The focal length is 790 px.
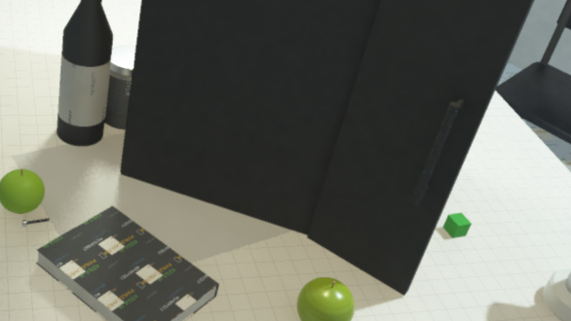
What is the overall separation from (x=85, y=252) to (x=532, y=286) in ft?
2.190

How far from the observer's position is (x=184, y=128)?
1142 millimetres

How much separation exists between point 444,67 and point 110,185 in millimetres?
536

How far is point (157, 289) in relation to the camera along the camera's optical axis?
1.011 m

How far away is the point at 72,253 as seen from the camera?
102.7cm

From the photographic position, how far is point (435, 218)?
105.5 centimetres

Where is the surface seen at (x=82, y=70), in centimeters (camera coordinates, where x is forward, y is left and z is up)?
(116.6, 30.5, 13.5)

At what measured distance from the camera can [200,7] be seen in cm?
103.0

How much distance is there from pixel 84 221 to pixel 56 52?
47.6cm

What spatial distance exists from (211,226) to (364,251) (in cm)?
22.6

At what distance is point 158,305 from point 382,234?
1.079 feet

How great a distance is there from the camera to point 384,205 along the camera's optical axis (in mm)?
1090

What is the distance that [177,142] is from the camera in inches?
45.61

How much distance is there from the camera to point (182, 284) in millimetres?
1028

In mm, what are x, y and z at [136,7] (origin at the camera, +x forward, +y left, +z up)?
(1675, 320, 331)

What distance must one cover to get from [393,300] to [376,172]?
192 mm

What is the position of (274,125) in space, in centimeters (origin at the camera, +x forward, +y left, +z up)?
(110.6, 1.6, 4.9)

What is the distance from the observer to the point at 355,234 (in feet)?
3.736
